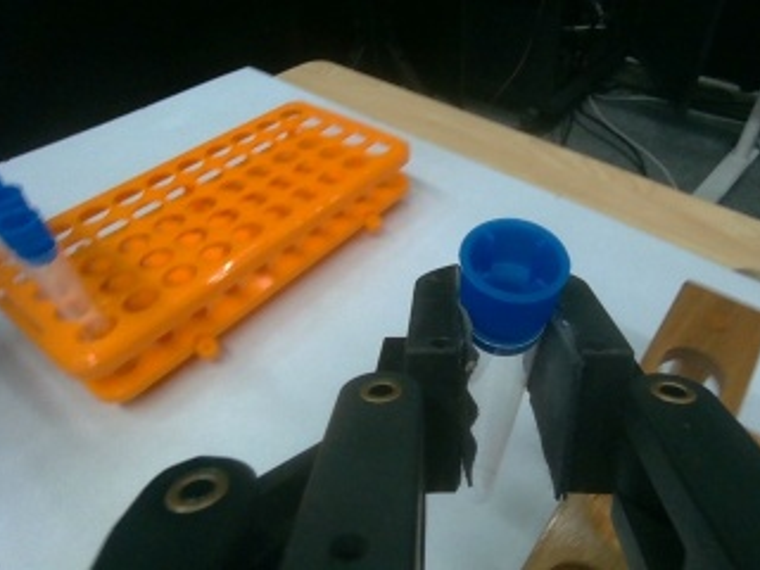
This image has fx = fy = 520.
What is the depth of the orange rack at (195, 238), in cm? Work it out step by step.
Real size ≈ 23.5 cm
Edge pixels: (32, 337), (407, 153)
Size in the image = √((407 - 32)² + (337 - 153)²) = 418 px
Distance from the camera = focal length · real size / size in the image = 520 · 23.5 / 418 = 29.2 cm
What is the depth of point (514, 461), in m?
0.247
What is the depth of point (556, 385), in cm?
8.3
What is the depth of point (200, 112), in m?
0.501
